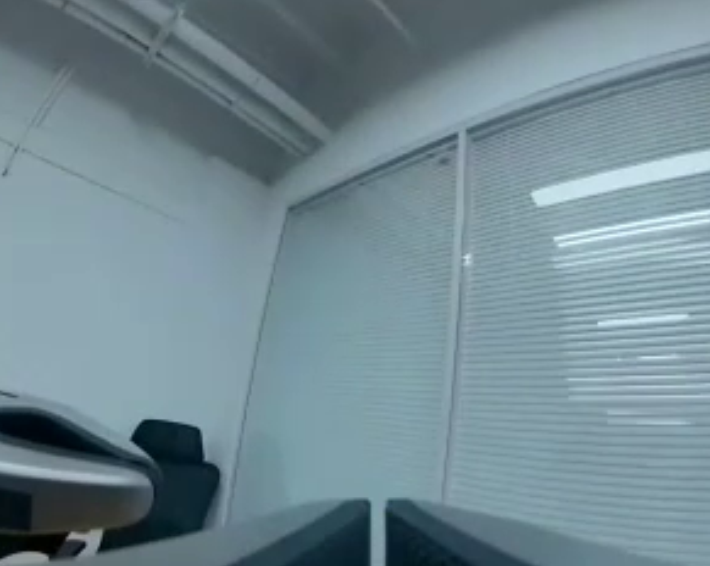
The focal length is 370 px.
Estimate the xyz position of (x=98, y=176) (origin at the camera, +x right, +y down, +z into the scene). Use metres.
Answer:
(-1.223, -0.526, 1.563)

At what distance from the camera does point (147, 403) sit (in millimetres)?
1515

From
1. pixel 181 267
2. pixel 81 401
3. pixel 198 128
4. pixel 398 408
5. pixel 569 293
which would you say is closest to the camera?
pixel 569 293

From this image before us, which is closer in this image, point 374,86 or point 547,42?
point 547,42

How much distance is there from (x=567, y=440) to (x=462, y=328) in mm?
420

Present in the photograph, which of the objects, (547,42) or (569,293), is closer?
(569,293)

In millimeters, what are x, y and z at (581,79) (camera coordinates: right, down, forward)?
(700, -653, 980)

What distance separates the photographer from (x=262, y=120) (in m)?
1.820

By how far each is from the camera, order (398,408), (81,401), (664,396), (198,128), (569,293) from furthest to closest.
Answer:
(198,128) > (81,401) > (398,408) > (569,293) > (664,396)

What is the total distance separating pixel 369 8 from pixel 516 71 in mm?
1214

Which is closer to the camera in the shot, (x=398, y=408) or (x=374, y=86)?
(x=398, y=408)

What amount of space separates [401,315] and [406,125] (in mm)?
852

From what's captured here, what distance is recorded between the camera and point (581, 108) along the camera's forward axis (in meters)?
0.980

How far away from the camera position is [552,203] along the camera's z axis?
0.961m

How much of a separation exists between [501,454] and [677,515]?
0.426 m

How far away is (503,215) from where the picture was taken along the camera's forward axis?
3.495ft

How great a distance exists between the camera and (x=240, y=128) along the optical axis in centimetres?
217.3

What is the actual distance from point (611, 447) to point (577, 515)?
172mm

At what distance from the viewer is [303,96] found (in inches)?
90.06

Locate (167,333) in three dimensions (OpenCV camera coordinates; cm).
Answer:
(-90.1, 22.8, 165.5)

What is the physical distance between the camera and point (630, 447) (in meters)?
0.625

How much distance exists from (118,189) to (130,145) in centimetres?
25.7

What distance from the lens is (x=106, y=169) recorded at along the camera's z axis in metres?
1.594
